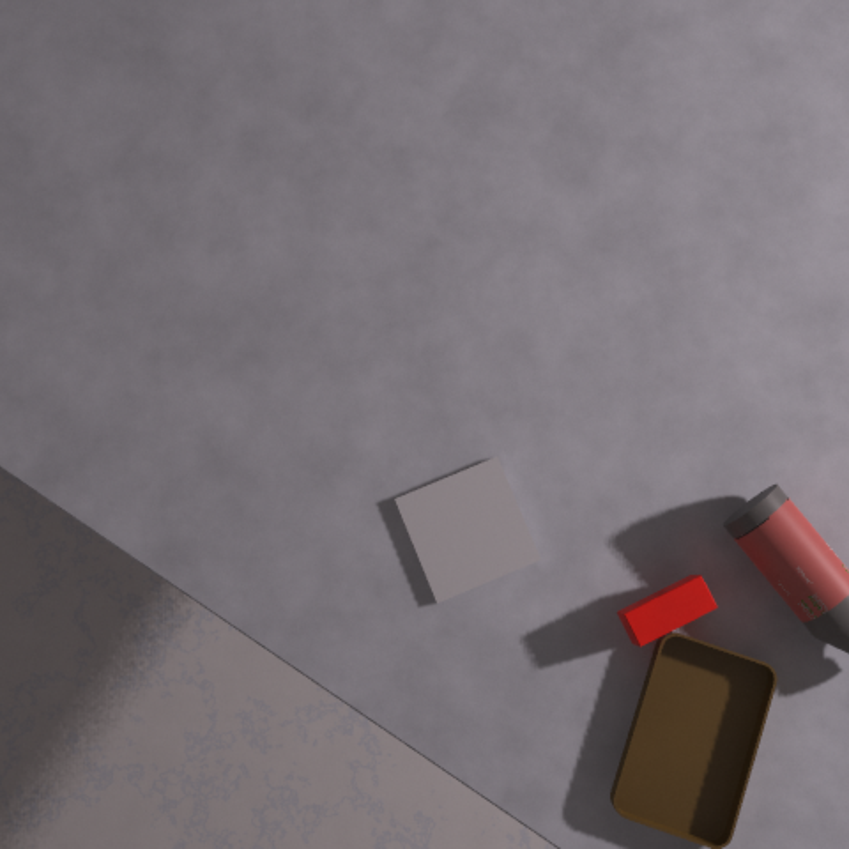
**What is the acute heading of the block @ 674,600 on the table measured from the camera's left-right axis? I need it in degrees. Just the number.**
26

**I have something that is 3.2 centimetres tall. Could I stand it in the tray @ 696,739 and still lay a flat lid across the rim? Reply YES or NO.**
NO.

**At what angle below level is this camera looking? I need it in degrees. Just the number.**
82

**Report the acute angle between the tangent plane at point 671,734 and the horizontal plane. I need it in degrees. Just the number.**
0

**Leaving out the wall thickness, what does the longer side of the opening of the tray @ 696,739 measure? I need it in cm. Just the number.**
16.9

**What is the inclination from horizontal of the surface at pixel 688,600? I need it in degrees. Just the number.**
0

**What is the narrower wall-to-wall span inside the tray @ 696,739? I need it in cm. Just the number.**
10.7

